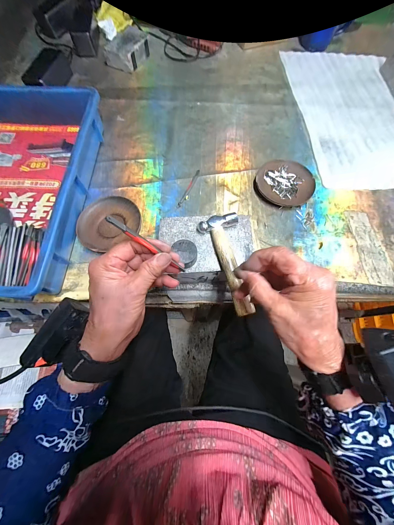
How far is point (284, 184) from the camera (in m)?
0.41
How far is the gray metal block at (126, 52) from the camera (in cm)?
55.6
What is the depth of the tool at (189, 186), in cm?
41.6
